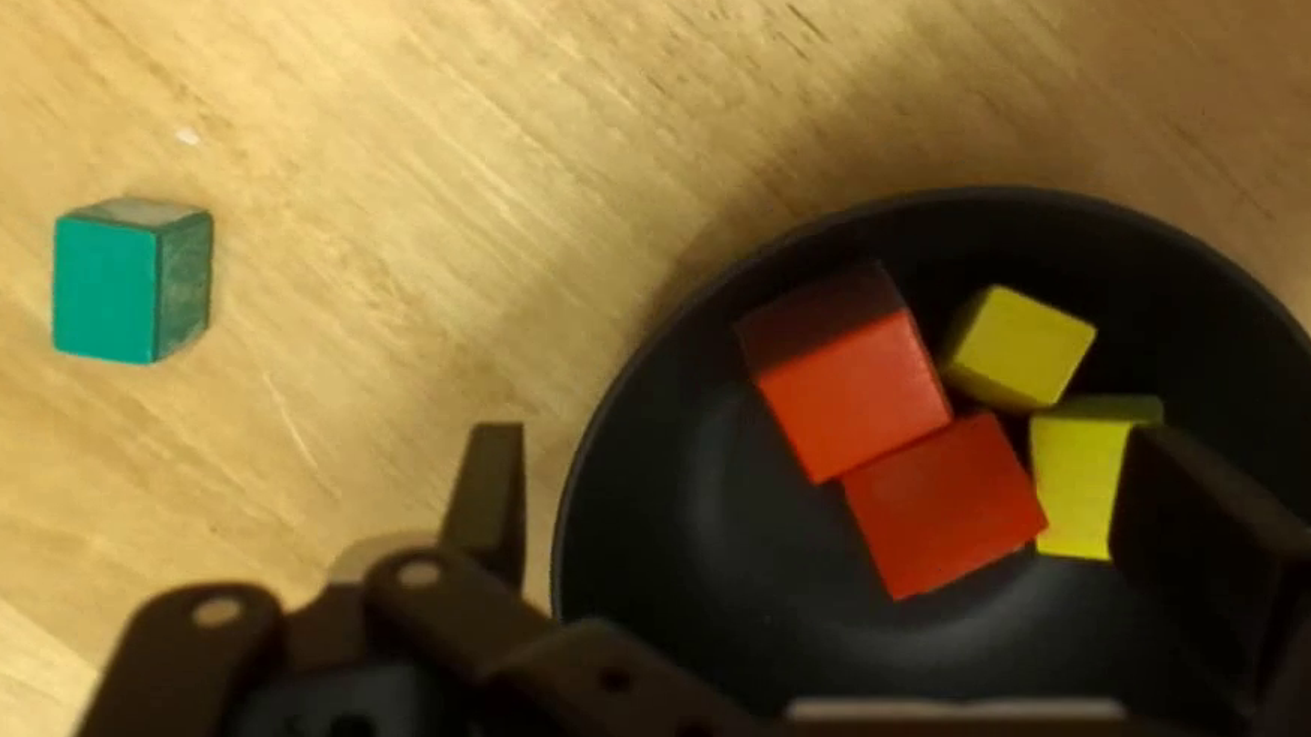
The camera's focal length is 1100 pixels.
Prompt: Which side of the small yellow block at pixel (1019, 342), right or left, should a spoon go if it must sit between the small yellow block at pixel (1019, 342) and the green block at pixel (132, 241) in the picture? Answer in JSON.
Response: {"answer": "left"}

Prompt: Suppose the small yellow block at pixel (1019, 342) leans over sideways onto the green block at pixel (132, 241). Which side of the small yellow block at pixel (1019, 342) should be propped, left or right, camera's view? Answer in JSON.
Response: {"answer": "left"}

